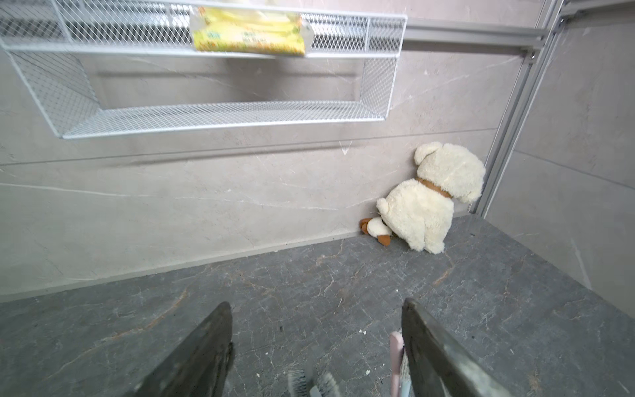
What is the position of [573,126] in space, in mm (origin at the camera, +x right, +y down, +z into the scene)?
(553, -127, 477)

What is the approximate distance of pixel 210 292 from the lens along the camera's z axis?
417 millimetres

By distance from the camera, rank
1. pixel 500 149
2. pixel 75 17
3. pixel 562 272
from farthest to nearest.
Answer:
pixel 500 149 → pixel 562 272 → pixel 75 17

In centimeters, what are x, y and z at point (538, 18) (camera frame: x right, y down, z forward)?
(47.7, -34.5, 47.8)

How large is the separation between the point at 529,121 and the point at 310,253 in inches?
24.37

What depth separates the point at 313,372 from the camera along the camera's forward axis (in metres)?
0.31

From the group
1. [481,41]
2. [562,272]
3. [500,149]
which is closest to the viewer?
[481,41]

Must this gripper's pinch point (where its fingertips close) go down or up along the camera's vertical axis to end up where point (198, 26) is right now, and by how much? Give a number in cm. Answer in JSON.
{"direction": "up", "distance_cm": 21.8}

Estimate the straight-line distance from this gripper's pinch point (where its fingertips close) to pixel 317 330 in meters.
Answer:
0.31

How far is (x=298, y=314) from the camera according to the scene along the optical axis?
383 mm

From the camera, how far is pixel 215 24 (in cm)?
24.5

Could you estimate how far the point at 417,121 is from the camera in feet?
1.69

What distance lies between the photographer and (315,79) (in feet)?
1.36

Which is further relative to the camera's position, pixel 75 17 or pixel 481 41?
pixel 481 41

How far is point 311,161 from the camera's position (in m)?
0.48

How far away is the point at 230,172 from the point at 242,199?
0.06 meters

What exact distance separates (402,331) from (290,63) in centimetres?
40.8

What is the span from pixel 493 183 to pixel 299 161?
573 millimetres

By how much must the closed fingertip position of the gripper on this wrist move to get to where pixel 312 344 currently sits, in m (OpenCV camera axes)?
(-0.007, 0.173, 0.248)

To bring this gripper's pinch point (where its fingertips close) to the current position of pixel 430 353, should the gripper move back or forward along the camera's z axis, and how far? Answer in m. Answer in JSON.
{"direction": "back", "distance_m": 0.022}

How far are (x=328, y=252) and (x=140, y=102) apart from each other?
0.44 metres

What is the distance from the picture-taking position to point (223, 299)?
0.41 m

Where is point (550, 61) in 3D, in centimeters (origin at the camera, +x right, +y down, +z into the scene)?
(52.7, -27.0, 50.0)

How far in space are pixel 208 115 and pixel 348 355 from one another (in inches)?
15.15

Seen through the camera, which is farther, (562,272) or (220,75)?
(562,272)

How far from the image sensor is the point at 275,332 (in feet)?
1.17

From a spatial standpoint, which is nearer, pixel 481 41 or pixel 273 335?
pixel 273 335
